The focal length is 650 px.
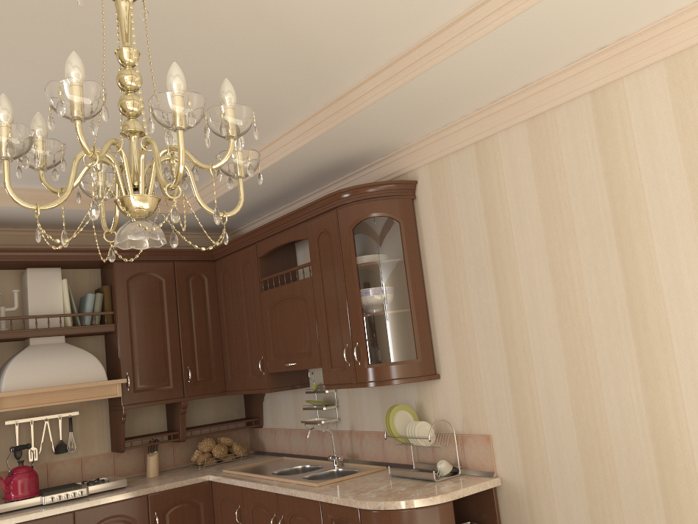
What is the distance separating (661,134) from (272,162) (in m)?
1.89

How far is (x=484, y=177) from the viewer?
3.04 meters

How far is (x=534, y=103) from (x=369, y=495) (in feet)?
6.09

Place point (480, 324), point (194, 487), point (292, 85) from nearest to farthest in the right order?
point (292, 85) → point (480, 324) → point (194, 487)

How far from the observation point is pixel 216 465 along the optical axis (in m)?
4.43

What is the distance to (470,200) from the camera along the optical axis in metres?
3.10

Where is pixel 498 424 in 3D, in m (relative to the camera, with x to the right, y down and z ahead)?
(0.68, 0.74, 2.98)

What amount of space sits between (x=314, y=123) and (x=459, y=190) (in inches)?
30.3

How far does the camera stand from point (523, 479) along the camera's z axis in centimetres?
287

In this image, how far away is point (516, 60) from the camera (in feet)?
8.25

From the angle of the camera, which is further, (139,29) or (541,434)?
(541,434)

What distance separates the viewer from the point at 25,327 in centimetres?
407

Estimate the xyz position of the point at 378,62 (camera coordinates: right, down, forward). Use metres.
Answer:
(0.12, -0.80, 2.63)

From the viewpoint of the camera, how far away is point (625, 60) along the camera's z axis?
2.45 meters

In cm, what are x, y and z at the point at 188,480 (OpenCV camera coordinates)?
(-97, 133, 397)

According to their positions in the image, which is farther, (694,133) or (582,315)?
(582,315)

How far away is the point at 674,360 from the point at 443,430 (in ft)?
4.13

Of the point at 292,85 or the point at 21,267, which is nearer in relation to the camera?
the point at 292,85

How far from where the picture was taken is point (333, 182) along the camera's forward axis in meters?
3.93

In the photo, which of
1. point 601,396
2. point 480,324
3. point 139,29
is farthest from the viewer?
point 480,324

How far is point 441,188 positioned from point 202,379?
7.25 feet

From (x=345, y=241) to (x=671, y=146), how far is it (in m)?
1.62

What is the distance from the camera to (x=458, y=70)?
2.55m
